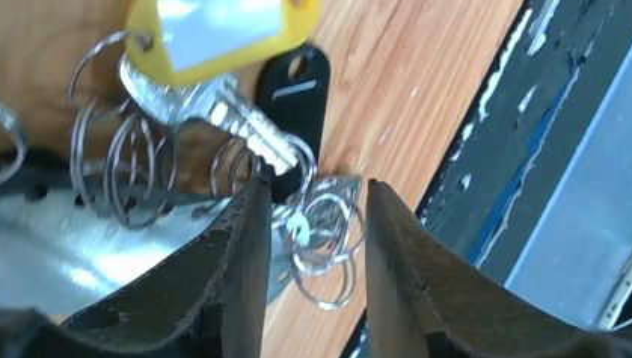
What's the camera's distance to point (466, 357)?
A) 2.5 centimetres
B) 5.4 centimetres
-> B
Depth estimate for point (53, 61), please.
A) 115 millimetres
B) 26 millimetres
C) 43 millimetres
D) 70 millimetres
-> A
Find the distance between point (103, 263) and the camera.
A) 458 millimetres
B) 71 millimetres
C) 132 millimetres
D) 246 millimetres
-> C
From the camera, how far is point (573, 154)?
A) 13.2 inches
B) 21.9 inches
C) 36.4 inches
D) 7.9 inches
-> A
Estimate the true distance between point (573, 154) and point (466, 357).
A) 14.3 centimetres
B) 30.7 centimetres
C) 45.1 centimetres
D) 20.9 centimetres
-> B
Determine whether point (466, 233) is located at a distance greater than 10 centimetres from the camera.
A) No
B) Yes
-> B
